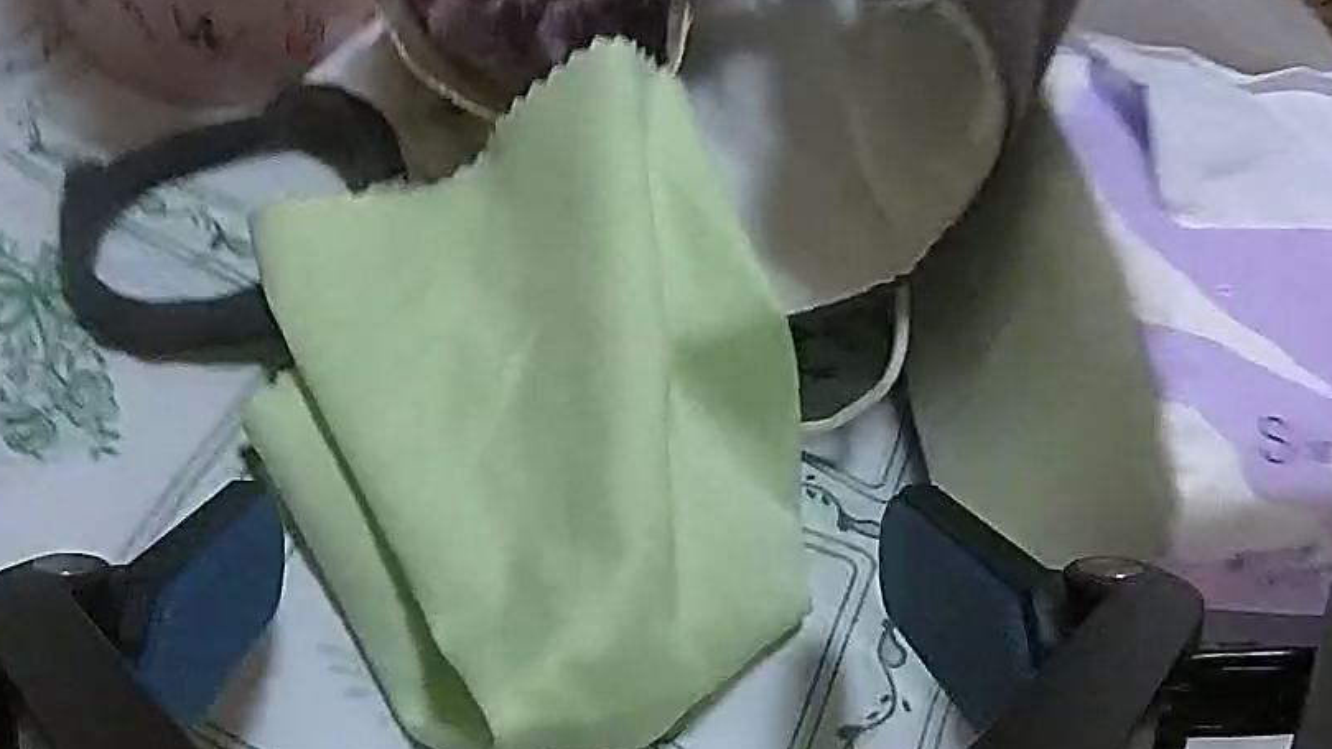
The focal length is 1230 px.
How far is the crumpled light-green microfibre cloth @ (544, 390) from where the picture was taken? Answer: The camera is 16.8 centimetres from the crumpled light-green microfibre cloth @ (544, 390).
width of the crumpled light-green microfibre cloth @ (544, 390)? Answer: 7.8 centimetres or so.
